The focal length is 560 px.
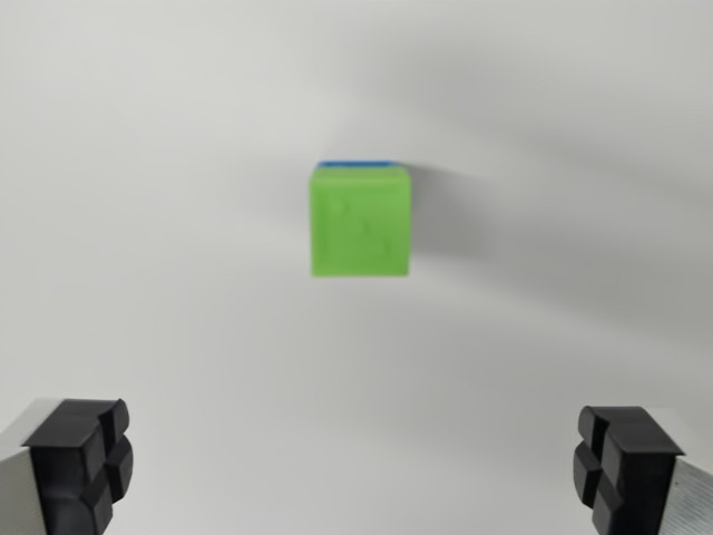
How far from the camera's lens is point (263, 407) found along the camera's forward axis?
449 millimetres

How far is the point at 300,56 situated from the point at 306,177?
80mm

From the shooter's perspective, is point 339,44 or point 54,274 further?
point 54,274

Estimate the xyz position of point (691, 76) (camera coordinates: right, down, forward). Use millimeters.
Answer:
(218, -129, 380)

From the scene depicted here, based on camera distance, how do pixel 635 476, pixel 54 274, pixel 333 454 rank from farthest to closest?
pixel 333 454 > pixel 54 274 > pixel 635 476

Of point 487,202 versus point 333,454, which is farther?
point 333,454

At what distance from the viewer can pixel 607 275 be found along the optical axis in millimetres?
419

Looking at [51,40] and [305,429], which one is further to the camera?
[305,429]

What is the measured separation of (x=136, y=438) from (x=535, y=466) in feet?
1.061

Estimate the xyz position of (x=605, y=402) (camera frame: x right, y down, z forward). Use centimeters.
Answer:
(18.9, 10.5, 44.8)

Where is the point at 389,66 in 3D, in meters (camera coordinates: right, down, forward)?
(0.016, -0.136, 0.378)

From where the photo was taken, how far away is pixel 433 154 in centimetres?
39.4

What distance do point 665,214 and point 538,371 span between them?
14.7 centimetres

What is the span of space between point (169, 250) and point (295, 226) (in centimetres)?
9.4

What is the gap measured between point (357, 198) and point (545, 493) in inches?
12.67

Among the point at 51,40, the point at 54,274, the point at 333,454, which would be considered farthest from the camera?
the point at 333,454

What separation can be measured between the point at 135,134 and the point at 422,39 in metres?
0.205

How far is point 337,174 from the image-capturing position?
32.3 centimetres

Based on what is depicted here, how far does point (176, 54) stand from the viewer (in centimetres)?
37.6

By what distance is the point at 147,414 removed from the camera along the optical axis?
1.476 feet

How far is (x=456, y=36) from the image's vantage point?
0.373 metres

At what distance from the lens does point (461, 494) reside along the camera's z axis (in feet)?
1.547

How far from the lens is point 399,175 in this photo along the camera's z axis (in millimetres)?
309
